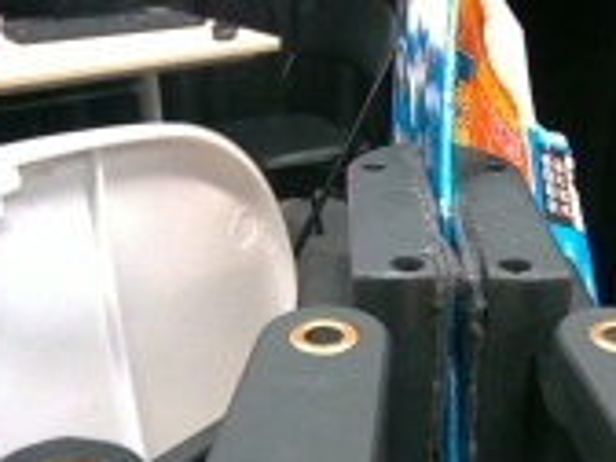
the spot at (507,317) depth (from camera) (metres):
0.08
the spot at (335,394)/the spot at (232,93) closer to camera:
spot at (335,394)
the spot at (115,60) z distance from camera (metres):
1.60
